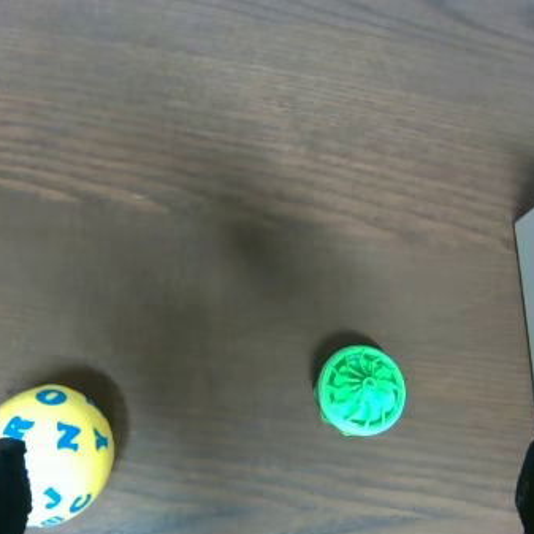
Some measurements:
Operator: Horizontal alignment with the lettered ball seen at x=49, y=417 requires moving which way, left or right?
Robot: left
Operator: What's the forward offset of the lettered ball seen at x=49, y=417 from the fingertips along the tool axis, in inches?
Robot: 4.6
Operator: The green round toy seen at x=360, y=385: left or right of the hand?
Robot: right
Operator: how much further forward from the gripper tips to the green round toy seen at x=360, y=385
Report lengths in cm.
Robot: 17.1
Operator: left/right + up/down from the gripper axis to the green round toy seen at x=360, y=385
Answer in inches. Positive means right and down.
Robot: (2.1, 4.3)
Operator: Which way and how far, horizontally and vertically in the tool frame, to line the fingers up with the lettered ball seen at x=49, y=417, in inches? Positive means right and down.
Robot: (-4.0, 3.5)
